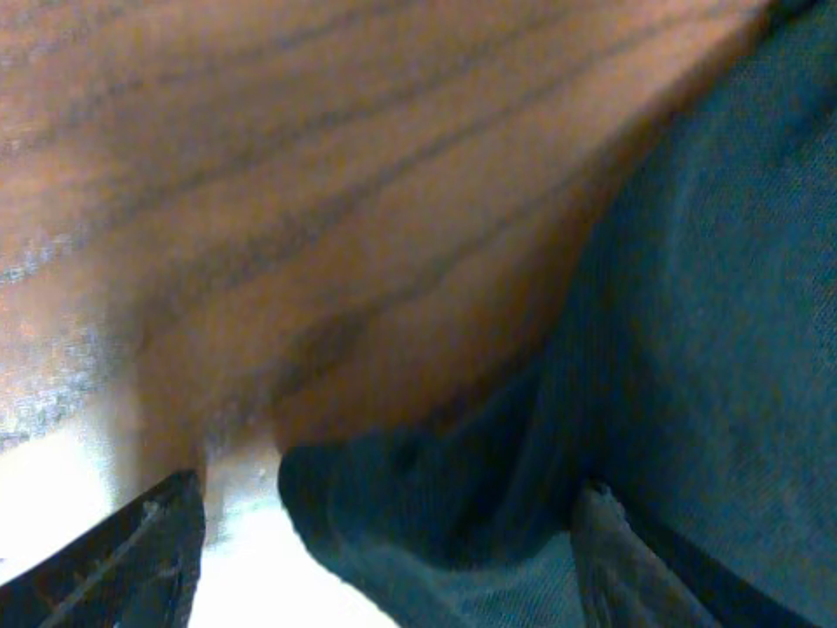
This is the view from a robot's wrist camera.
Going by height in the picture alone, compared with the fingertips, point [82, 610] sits lower.
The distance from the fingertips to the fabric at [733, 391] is 7.0 cm.
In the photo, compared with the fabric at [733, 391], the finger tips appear lower.
